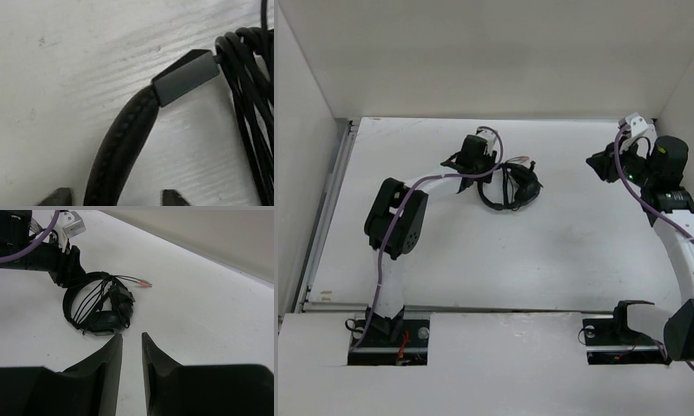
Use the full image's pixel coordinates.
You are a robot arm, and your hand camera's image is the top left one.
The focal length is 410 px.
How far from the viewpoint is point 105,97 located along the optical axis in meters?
0.191

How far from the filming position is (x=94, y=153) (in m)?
0.189

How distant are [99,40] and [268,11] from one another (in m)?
0.080

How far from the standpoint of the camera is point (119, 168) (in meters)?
0.144

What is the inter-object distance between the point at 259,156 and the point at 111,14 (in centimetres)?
9.4

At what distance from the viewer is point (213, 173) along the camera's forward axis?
0.623 feet

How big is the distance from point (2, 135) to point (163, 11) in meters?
0.094

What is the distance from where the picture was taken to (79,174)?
0.616 ft

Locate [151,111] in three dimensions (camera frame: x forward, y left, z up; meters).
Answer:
(0.149, -0.005, -0.003)

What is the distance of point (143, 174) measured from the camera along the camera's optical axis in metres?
0.189

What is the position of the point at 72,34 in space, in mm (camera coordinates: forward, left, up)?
(193, 30, 31)

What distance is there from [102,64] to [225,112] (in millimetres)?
61

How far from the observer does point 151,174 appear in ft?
0.619

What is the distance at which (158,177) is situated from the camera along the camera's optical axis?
18.9 cm

